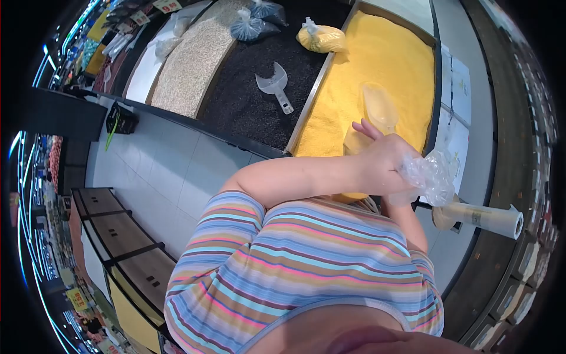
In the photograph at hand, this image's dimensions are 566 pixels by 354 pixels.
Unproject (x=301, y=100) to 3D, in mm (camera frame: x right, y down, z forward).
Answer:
(47, -257, 524)

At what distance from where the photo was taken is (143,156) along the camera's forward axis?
164.7 centimetres

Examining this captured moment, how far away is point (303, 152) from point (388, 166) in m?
0.374

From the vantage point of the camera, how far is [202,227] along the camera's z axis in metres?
0.219

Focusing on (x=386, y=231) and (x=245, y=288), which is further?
(x=386, y=231)

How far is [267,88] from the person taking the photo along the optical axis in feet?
1.638

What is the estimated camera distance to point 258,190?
27.3 cm

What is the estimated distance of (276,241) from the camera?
0.201 metres

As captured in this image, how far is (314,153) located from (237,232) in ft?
1.202

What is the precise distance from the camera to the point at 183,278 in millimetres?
148

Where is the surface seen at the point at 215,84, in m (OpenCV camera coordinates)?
(-0.259, -0.361, 0.560)

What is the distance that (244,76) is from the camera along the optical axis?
0.552m

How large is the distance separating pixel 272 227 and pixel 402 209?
0.239m

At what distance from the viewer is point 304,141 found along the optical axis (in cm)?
52.3

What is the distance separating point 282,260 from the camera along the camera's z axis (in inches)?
7.11

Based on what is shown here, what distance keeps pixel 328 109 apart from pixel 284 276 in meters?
0.473

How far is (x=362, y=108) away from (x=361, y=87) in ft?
0.242

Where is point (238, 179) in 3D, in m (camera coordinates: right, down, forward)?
(-0.078, -0.007, 0.293)

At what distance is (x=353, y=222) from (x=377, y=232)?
40mm
